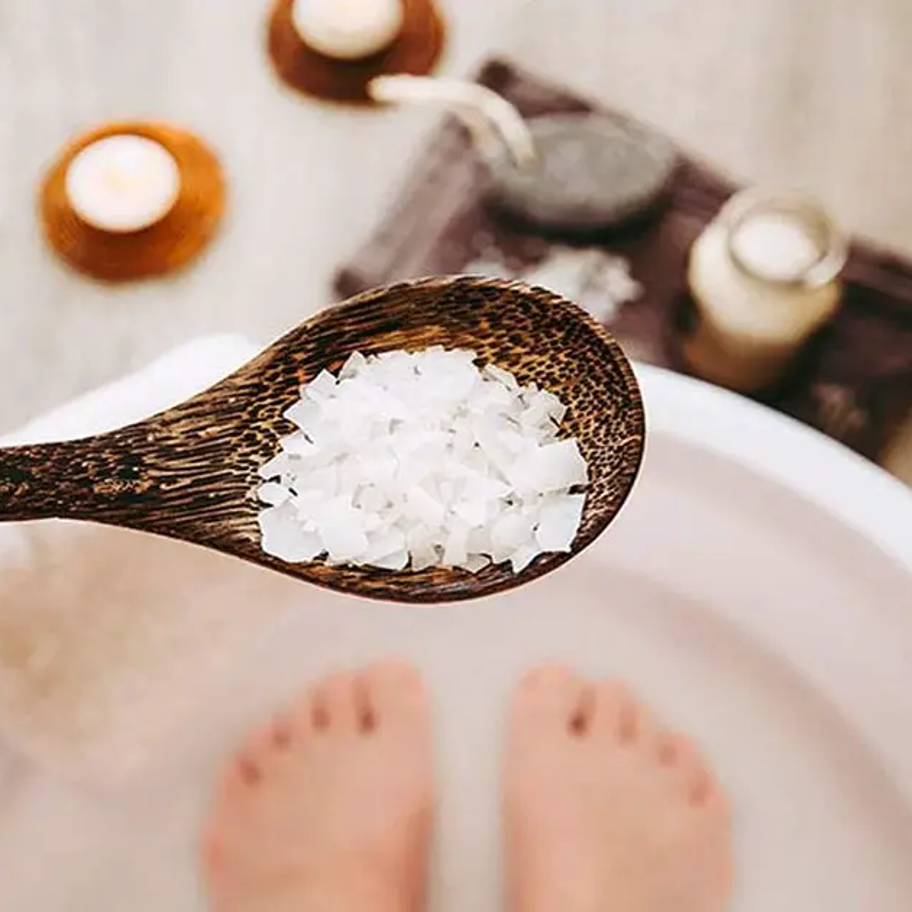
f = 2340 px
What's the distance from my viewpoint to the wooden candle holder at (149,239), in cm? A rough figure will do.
I'd estimate 97 centimetres.
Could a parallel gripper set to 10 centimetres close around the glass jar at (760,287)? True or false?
True
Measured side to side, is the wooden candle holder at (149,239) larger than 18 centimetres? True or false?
False
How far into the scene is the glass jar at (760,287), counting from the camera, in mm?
Somewhere near 870 millimetres.
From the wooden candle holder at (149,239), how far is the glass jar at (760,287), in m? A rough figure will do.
My estimate is 0.26 metres.
